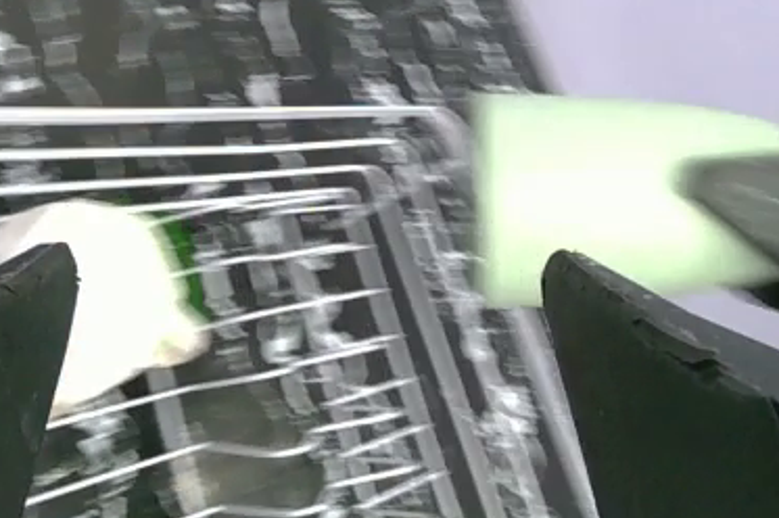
**Question:** Measured only along the gripper's pointing direction, how far away from the fingertips is the pale green tumbler near <573, 172> (millimetres)?
**Answer:** 82 mm

**Question:** Tell me whether the pale green tumbler near <573, 172> is left or right of the end effector.
**Answer:** Right

